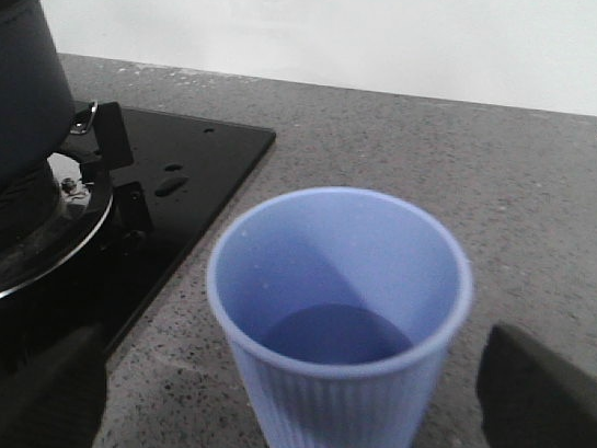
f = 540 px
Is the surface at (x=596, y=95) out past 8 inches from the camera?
yep
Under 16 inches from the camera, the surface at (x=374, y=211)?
yep
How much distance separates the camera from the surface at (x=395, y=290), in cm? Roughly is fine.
Roughly 21 centimeters.
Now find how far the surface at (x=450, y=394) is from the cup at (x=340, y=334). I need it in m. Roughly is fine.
About 0.07 meters.
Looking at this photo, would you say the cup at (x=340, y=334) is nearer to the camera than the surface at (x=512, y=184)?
yep
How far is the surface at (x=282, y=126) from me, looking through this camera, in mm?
The camera is 442 millimeters from the surface at (x=282, y=126).
